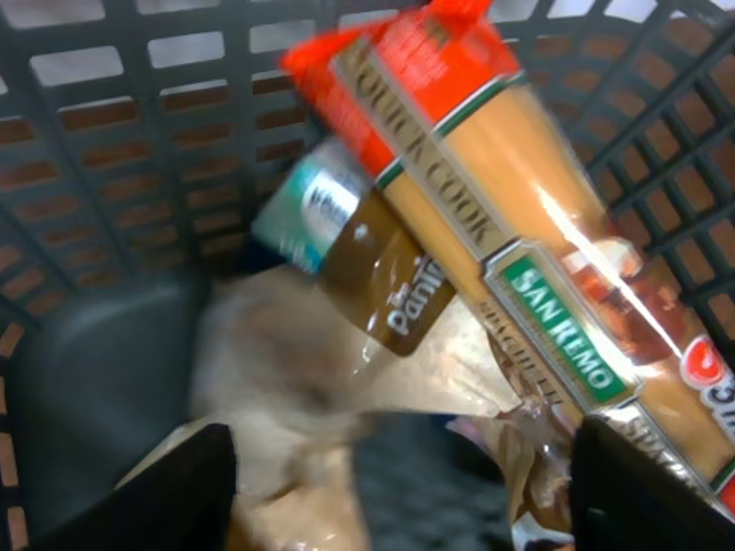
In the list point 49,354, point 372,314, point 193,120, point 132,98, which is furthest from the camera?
point 49,354

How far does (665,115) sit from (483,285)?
15.9 cm

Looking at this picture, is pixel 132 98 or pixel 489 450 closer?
pixel 132 98

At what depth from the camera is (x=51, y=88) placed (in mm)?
170

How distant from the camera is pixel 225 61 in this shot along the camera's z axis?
0.19 metres

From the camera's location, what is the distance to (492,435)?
0.25 metres

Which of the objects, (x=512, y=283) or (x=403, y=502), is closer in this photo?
(x=512, y=283)

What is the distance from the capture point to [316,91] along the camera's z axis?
0.21 meters

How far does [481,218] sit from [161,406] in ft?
0.67

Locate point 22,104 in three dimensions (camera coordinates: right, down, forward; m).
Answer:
(-0.118, -0.058, 0.171)

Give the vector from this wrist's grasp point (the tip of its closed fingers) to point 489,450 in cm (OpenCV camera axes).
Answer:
(6.1, 5.6, 15.8)

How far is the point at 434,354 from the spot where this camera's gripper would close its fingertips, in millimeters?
126

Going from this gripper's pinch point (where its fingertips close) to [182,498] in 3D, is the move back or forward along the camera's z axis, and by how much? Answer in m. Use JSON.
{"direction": "back", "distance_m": 0.019}

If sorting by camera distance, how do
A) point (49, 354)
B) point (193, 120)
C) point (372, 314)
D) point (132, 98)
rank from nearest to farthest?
1. point (132, 98)
2. point (193, 120)
3. point (372, 314)
4. point (49, 354)

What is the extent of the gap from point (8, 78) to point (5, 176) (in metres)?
0.05

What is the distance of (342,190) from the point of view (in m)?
0.23

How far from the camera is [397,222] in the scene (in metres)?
0.23

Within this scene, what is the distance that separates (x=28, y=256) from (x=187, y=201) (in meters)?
0.07

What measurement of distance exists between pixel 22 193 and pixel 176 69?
0.08 meters

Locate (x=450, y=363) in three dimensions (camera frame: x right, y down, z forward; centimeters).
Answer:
(3.6, 3.8, 21.6)

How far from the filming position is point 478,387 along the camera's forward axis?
0.21m

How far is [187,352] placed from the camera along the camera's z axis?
0.952 ft

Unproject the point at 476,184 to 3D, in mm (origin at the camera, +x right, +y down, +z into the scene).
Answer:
(44, -36, 197)

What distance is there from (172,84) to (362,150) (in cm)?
7.7

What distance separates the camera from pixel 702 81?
0.24 meters

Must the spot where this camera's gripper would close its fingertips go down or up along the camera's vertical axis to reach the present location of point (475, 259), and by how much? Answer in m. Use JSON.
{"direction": "up", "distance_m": 0.040}
